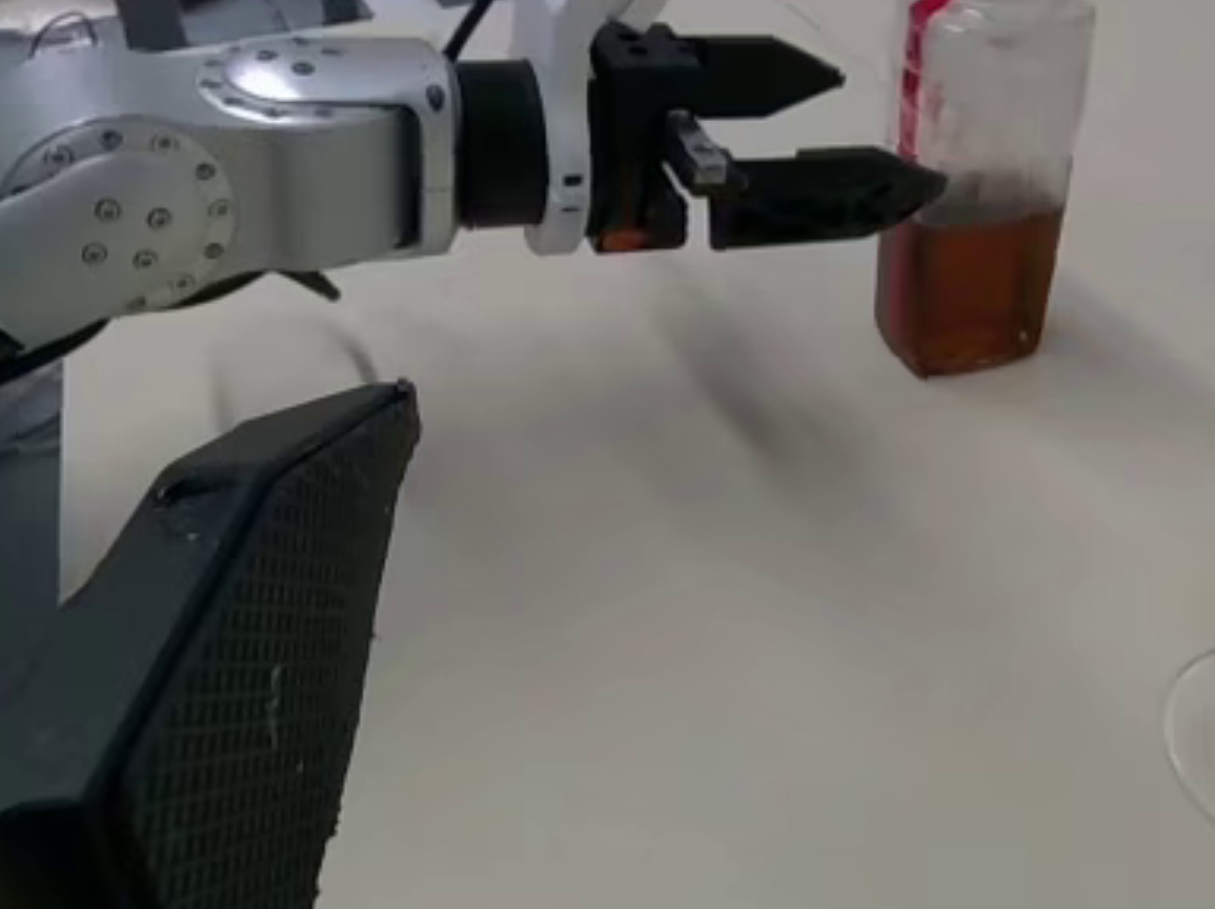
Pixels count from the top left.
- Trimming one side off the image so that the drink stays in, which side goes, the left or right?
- left
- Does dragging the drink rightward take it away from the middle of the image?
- yes
